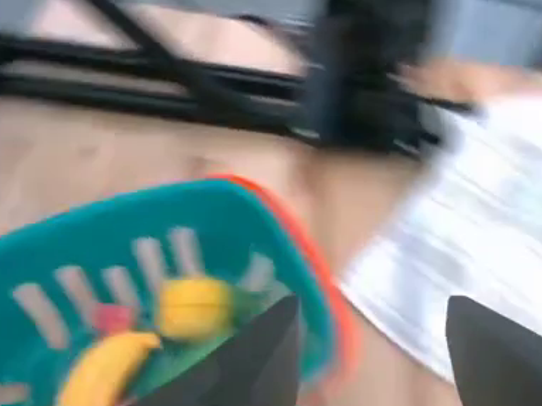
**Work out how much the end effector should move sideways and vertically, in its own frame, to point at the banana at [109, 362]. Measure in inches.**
6.3 in to the left and 5.1 in down

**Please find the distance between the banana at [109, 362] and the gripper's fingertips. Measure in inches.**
10.1 in

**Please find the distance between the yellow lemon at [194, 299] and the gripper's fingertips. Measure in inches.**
9.7 in

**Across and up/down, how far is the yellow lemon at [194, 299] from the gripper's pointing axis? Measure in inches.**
4.4 in to the left and 4.1 in down

